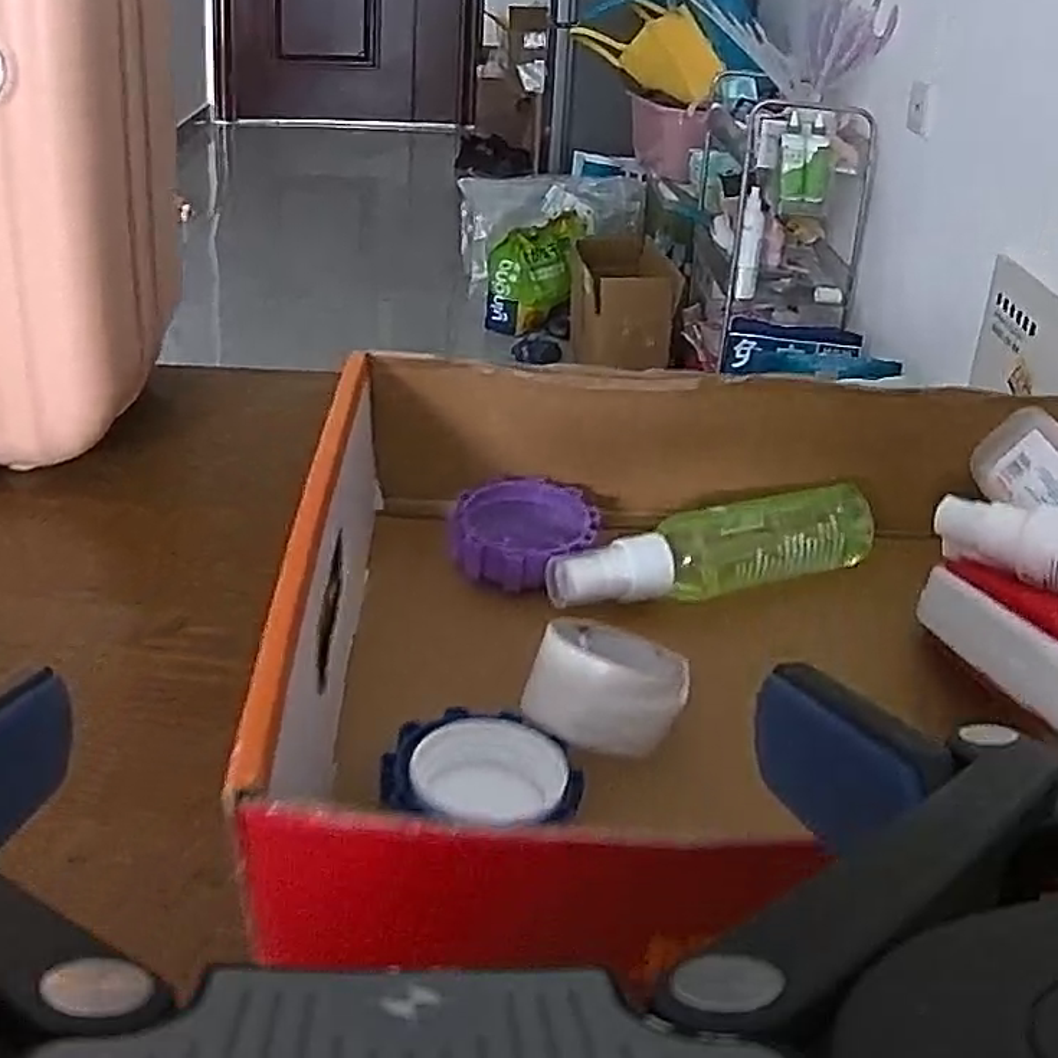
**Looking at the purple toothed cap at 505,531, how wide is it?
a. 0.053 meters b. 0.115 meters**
a.

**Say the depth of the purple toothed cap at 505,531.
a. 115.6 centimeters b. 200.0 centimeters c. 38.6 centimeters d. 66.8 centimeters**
c.

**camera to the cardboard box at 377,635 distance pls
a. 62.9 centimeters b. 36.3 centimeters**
b.

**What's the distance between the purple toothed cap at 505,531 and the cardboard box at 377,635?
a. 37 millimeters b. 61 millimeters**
b.

